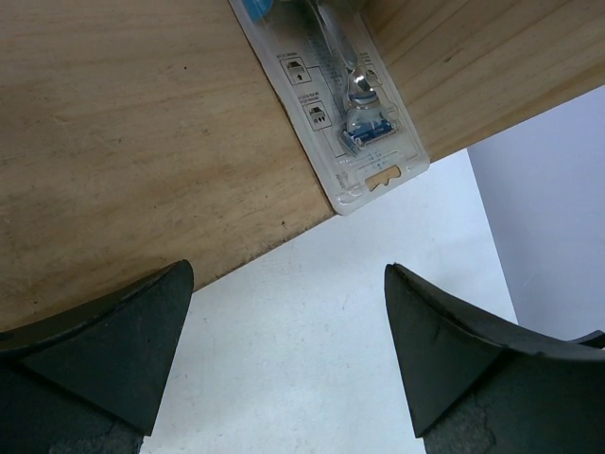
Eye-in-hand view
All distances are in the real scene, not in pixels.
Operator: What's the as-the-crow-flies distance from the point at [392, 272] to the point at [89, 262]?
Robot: ~4.5 in
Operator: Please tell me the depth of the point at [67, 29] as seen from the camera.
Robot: That's 6.0 in.
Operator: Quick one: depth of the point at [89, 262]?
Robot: It's about 5.3 in away.
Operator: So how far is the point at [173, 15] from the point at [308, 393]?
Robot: Around 14.6 in, point to point.
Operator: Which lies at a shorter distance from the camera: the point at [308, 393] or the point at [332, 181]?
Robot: That would be the point at [332, 181].
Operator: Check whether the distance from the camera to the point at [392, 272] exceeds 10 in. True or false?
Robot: false
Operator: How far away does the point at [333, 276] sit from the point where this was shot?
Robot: 18.4 in, roughly.
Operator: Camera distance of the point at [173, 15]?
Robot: Roughly 7.1 in from the viewpoint.
